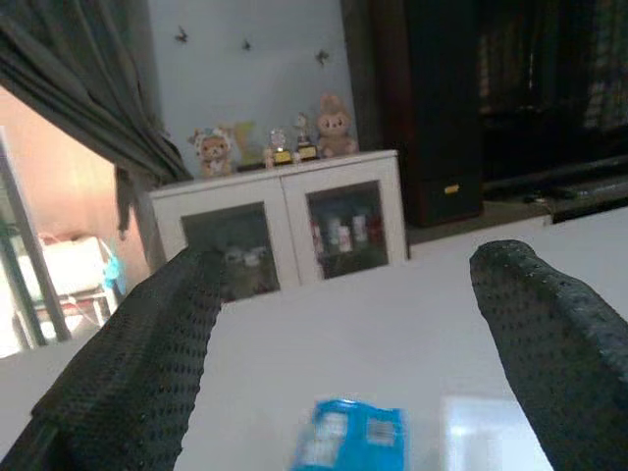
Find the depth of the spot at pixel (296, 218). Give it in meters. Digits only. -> 1.131
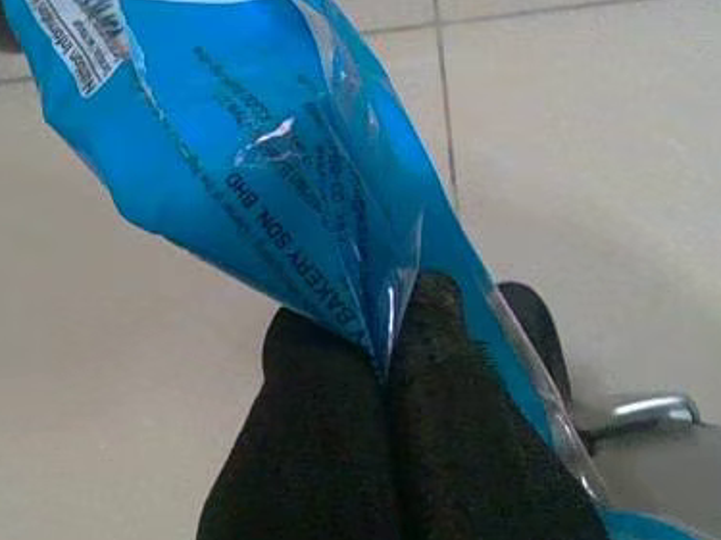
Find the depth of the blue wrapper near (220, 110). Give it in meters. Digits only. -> 0.095
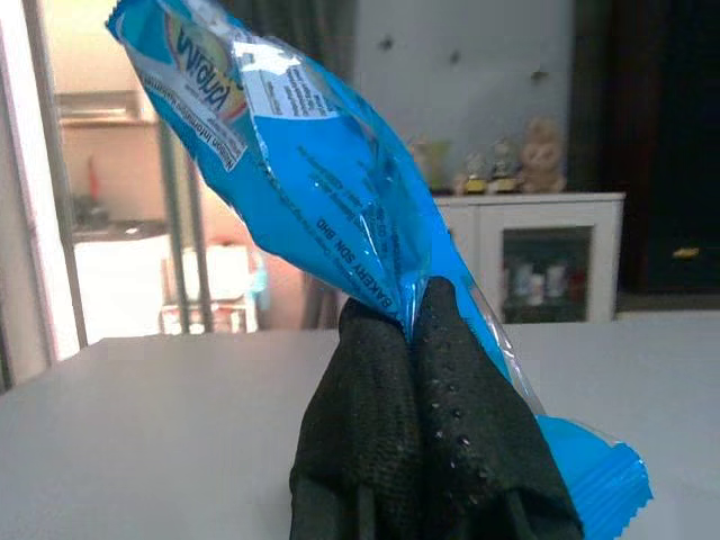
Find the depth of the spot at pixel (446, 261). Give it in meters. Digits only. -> 0.108
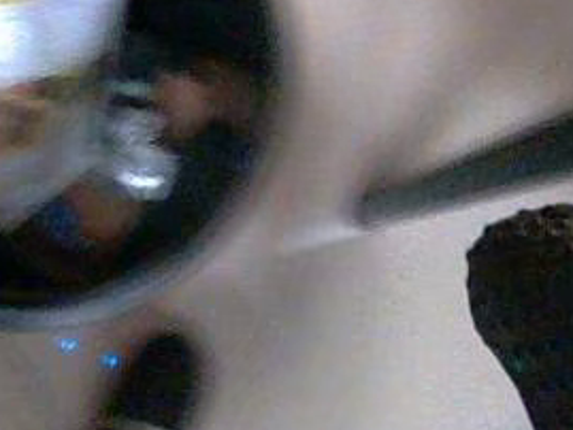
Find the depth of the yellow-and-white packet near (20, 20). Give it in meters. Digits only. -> 0.456
